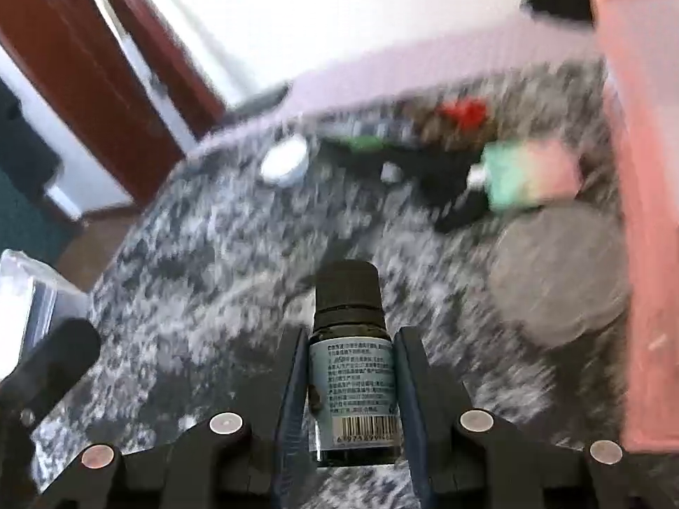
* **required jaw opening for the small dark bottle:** 0.02 m.
